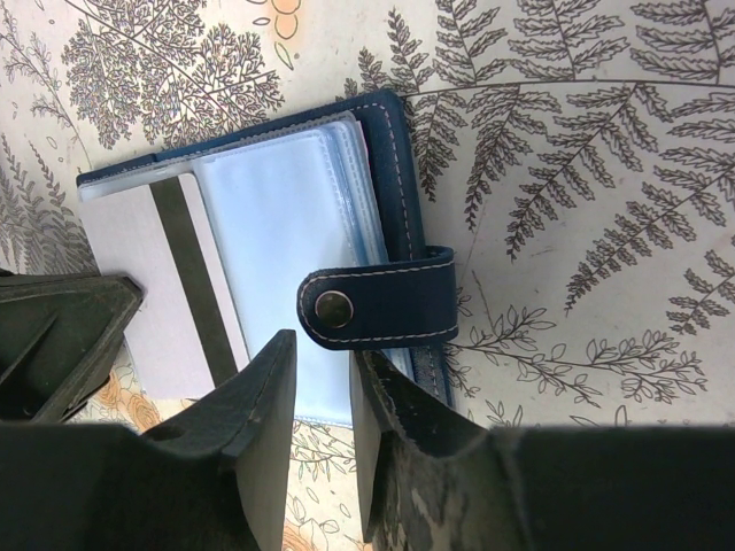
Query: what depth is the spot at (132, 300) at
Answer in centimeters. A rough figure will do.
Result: It's 18 cm away.
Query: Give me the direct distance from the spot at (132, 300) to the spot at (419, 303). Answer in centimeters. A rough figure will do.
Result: ~12 cm
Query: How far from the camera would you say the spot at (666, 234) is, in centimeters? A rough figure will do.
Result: Maybe 11 cm.
